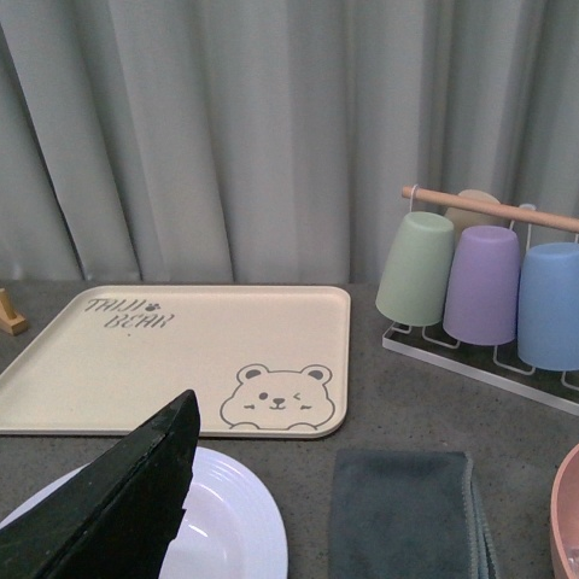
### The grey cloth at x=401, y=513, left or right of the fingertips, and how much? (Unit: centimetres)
Right: 3.4 centimetres.

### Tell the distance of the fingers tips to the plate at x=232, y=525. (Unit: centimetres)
Around 31.2 centimetres.

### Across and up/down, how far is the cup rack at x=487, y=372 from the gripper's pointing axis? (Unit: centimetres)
Right: 14.3 centimetres, down: 26.1 centimetres.

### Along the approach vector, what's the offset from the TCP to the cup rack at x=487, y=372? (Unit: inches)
Around 13.0 inches.

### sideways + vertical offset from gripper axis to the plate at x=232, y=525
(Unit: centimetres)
Left: 9.4 centimetres, down: 25.9 centimetres.

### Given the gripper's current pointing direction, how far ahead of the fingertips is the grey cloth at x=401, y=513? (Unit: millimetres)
Around 162 millimetres.

